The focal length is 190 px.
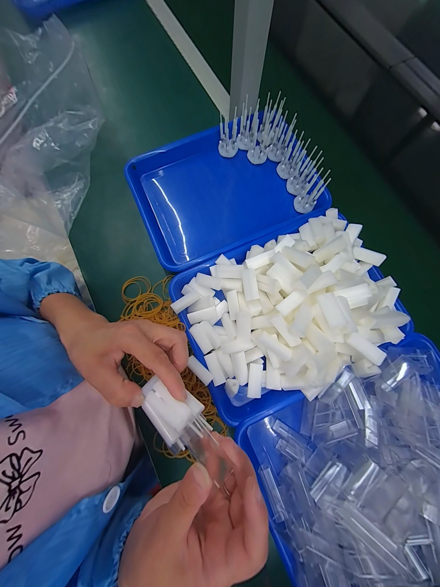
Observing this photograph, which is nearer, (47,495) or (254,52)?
(47,495)

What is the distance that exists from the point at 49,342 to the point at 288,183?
1.462 feet

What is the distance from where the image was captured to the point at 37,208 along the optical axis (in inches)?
14.87

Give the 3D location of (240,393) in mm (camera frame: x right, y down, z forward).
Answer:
(33, 156, 301)

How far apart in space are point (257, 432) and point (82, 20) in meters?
1.04

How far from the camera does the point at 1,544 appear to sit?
138mm

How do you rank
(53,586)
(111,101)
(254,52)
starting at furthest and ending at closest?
1. (111,101)
2. (254,52)
3. (53,586)

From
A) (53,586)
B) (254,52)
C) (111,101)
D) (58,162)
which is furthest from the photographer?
(111,101)

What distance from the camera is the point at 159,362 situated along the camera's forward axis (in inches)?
6.88

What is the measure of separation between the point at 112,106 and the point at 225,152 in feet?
1.01

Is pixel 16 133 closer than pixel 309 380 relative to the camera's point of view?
No

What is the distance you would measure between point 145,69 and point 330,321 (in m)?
0.72

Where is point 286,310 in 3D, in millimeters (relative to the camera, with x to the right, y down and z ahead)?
(89, 23, 258)

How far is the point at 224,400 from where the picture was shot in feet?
1.00

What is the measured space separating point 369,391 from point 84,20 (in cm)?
105.1

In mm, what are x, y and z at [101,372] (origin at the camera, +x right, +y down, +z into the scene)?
(-111, 73, 180)

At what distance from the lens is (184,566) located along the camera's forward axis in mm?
137

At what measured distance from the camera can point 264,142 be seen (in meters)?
0.37

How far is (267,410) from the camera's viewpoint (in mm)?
272

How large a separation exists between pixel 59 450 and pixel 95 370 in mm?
85

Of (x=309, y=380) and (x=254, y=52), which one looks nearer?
(x=309, y=380)

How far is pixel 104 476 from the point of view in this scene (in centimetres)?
20.5

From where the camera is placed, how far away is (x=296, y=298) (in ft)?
0.85
